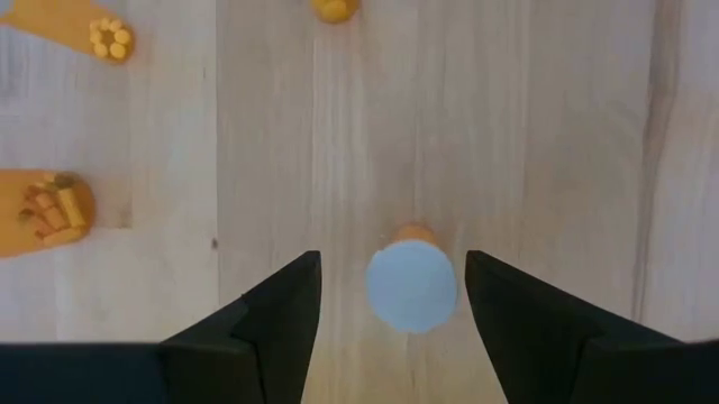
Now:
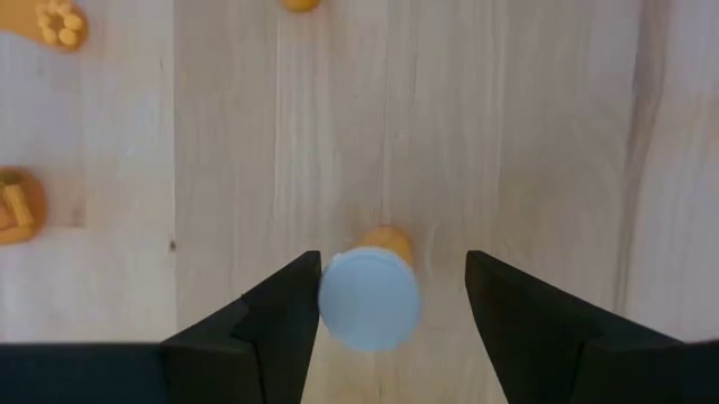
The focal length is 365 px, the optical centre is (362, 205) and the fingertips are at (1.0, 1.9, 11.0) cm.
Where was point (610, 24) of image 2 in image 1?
[625, 28]
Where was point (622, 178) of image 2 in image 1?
[640, 175]
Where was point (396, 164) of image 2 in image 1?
[426, 164]
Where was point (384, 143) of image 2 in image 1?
[416, 144]
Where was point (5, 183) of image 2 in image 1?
[58, 187]
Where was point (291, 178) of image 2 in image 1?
[327, 179]
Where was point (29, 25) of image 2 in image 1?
[81, 40]
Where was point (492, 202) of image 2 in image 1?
[518, 198]
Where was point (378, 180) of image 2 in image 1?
[409, 179]
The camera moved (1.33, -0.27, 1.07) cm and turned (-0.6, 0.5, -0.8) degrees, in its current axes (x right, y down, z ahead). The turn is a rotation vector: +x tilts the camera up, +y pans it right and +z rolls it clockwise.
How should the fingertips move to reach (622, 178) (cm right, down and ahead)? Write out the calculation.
Match in image 1: (640, 175)
Lens distortion: small
Without the rotation = (640, 175) rotated by (0.6, -0.5, 0.8) degrees = (636, 175)
Shift in x = 636 − 622 = 14 px
Pixels from centre = 636 − 362 = 274 px
Depth = (focal length × move right − pixels from centre × move ahead) ÷ shift = (365 × 1.33 − 274 × 1.07) ÷ 14 = (485.45 − 293.18) ÷ 14 = 192.27 ÷ 14 = 13.7 cm
Right of the camera = (x − centre x) × depth ÷ focal length = (622 − 362) × 13.7 ÷ 365 = 9.8 cm
Down from the camera = (y − centre y) × depth ÷ focal length = (178 − 205) × 13.7 ÷ 365 = -1.0 cm
From the fingertips = (right, down, depth) − fingertips = (9.8, -1.0, 13.7) − (1.0, 1.9, 11.0) = (8.8, -2.9, 2.7) cm
Between the fingers? no
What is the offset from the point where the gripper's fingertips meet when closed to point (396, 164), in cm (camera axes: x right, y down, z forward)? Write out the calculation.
Match in image 1: (426, 164)
Lens distortion: small
Without the rotation = (426, 164) rotated by (0.6, -0.5, 0.8) degrees = (423, 161)
Shift in x = 423 − 396 = 27 px
Pixels from centre = 423 − 362 = 61 px
Depth = (focal length × move right − pixels from centre × move ahead) ÷ shift = (365 × 1.33 − 61 × 1.07) ÷ 27 = (485.45 − 65.27) ÷ 27 = 420.18 ÷ 27 = 15.6 cm
Right of the camera = (x − centre x) × depth ÷ focal length = (396 − 362) × 15.6 ÷ 365 = 1.5 cm
Down from the camera = (y − centre y) × depth ÷ focal length = (164 − 205) × 15.6 ÷ 365 = -1.8 cm
From the fingertips = (right, down, depth) − fingertips = (1.5, -1.8, 15.6) − (1.0, 1.9, 11.0) = (0.5, -3.7, 4.6) cm
Between the fingers? no
